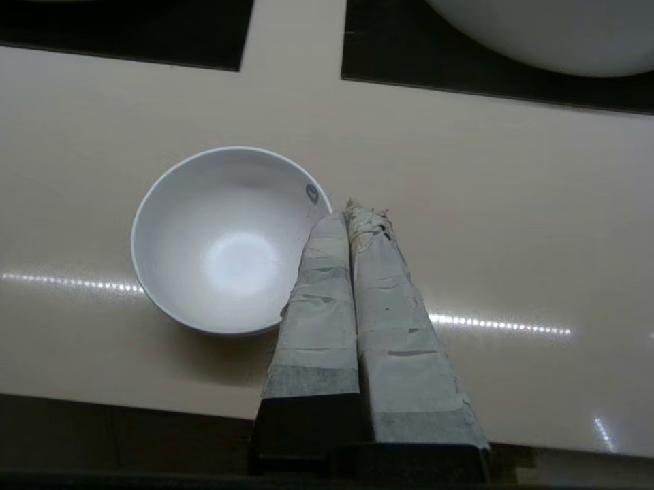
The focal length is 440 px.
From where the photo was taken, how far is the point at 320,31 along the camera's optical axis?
38.7 cm

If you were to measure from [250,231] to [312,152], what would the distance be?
0.086 metres

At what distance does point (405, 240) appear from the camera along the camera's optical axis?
0.317 metres

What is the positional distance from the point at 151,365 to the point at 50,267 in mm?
95

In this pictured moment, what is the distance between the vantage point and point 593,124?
37.8 centimetres

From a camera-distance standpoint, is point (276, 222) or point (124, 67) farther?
point (124, 67)

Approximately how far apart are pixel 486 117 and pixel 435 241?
4.97 inches

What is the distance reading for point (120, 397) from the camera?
0.256m

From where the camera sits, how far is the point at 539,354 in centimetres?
29.6

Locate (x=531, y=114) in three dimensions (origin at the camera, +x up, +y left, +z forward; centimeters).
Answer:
(10.9, -17.1, 37.5)

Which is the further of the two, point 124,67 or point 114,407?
point 124,67

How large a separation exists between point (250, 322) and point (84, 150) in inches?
7.42

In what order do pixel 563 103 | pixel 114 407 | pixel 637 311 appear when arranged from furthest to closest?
pixel 563 103, pixel 637 311, pixel 114 407

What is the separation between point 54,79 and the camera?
33.7 cm

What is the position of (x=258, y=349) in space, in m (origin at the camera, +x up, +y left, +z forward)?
(-0.066, 0.044, 0.278)

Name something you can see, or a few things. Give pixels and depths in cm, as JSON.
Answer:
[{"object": "counter", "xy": [554, 224], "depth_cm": 33.6}, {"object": "dish", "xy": [225, 242], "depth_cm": 28.7}, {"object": "hob panels", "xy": [78, 31], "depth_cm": 35.9}]

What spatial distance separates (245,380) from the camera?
0.882 feet

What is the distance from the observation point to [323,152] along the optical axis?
338 millimetres
